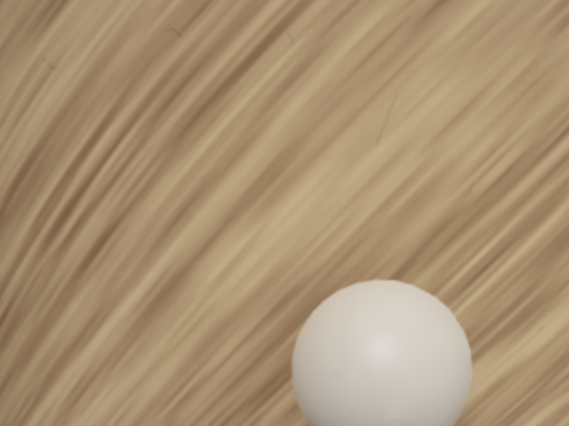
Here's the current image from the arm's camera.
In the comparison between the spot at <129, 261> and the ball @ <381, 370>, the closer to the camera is the ball @ <381, 370>.
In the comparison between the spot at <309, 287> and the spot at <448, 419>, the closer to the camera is the spot at <448, 419>.
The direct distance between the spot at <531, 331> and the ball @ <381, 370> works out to 0.061 m.
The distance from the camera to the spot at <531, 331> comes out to 0.129 m.
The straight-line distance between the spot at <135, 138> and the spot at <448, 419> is 0.093 m.
